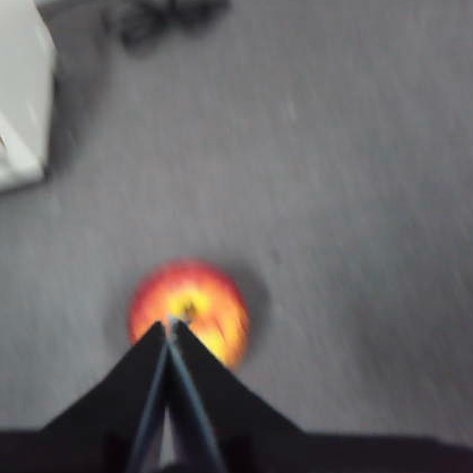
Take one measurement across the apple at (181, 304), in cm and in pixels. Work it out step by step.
Real span ~ 7.0 cm
Edges: (135, 293), (248, 322)
Apparent span = sqrt((248 - 135)**2 + (322 - 293)**2) = 117 px
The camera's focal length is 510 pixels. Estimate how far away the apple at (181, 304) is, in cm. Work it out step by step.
Distance = focal length * real span / apparent span = 510 * 7.0 / 117 = 30.5 cm
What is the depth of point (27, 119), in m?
0.44
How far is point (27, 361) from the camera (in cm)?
37.9
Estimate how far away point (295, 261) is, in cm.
36.4
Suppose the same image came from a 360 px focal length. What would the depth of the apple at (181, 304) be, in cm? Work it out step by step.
Distance = focal length * real span / apparent span = 360 * 7.0 / 117 = 21.5 cm
